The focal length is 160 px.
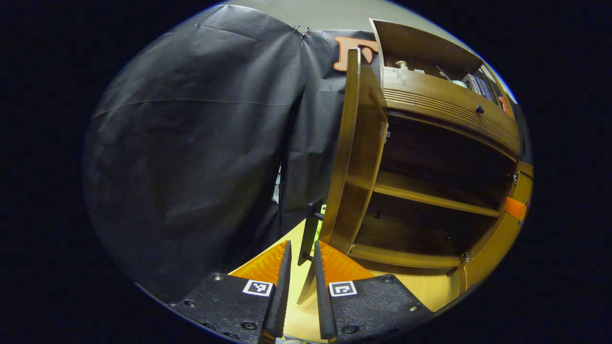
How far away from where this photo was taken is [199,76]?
26.2cm

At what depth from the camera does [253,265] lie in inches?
3.36

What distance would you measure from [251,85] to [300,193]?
58.7 centimetres

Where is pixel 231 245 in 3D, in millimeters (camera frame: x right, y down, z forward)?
(-313, 346, 529)

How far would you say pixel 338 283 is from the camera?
6.1 centimetres

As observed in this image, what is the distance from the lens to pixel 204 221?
0.408 meters

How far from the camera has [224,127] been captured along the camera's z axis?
0.386 metres

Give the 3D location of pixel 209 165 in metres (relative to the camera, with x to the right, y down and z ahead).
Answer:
(-0.279, -0.026, 0.384)

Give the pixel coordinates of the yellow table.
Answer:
(432,291)

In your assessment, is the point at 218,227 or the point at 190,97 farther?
the point at 218,227

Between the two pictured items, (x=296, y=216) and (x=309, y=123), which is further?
(x=296, y=216)

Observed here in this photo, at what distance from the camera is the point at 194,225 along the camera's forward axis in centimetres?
37.8

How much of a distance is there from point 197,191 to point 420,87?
0.672 metres

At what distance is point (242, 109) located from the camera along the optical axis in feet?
1.357

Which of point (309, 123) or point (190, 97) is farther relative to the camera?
point (309, 123)

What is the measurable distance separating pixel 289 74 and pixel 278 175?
0.533m

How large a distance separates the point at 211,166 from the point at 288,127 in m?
0.387

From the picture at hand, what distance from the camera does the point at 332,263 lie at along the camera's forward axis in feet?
0.299
